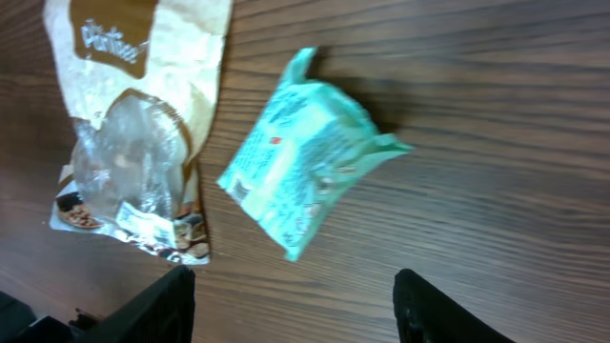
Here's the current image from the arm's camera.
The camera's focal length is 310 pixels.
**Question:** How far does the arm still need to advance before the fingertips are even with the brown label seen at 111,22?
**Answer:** Approximately 0.141 m.

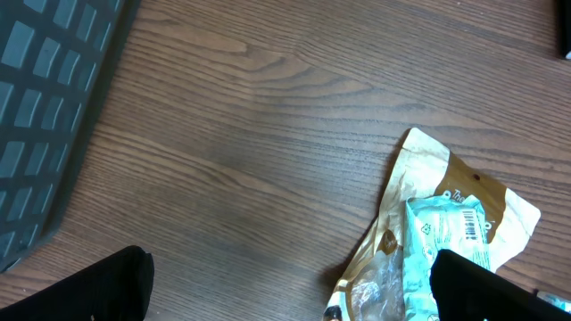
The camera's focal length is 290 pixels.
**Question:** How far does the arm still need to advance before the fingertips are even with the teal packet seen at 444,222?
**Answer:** Approximately 0.121 m.

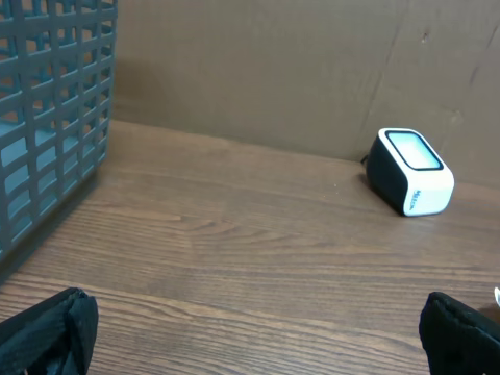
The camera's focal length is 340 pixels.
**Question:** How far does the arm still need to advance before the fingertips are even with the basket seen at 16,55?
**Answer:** Approximately 0.160 m.

